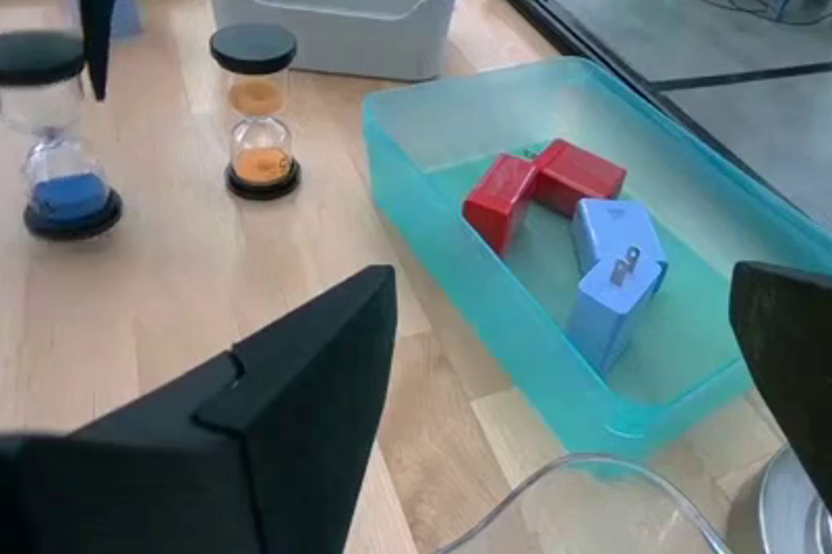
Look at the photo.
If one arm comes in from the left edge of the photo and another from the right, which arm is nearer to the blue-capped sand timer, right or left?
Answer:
left
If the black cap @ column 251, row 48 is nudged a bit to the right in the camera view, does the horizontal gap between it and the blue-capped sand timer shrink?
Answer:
no
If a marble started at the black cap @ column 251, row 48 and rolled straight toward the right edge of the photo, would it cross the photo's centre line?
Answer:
yes
